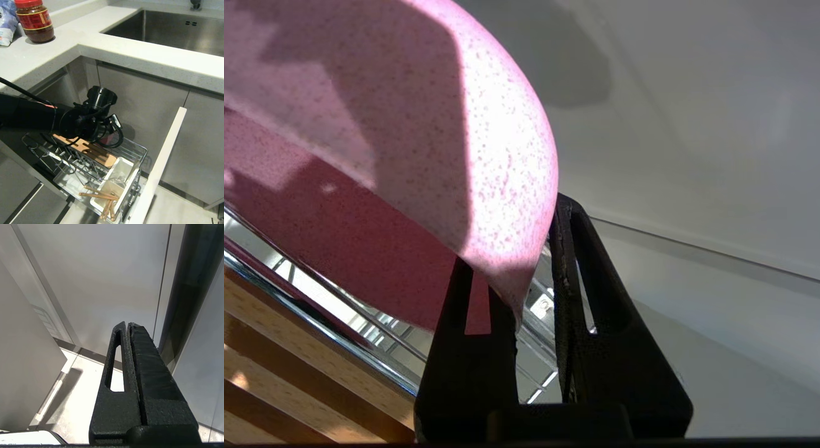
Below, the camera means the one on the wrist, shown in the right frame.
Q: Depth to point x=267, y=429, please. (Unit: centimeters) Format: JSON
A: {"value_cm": 13.2}
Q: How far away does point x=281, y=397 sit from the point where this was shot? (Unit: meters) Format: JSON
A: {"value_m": 0.131}
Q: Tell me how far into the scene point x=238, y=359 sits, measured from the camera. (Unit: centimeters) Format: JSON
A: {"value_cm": 12.2}
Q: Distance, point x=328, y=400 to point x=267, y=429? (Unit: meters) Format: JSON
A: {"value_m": 0.023}
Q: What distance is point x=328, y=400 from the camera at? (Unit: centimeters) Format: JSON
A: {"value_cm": 13.7}
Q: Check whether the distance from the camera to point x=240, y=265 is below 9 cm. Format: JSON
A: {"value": false}
